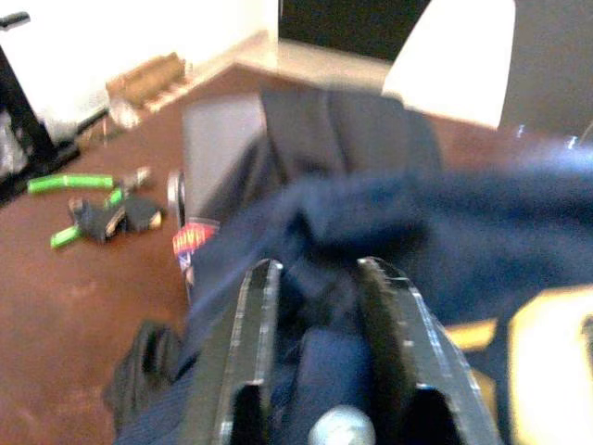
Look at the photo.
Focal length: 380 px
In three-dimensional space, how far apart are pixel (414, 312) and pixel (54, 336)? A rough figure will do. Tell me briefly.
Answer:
12 inches
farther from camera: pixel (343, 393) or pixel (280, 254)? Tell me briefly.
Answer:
The farther one is pixel (280, 254).
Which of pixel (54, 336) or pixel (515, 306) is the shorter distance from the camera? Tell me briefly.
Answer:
Pixel (515, 306) is nearer.
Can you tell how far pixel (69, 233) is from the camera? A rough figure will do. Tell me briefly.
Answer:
14 inches.
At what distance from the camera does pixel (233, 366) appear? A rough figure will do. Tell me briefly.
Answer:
Roughly 3 inches from the viewpoint.
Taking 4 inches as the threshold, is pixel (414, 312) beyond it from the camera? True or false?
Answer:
false
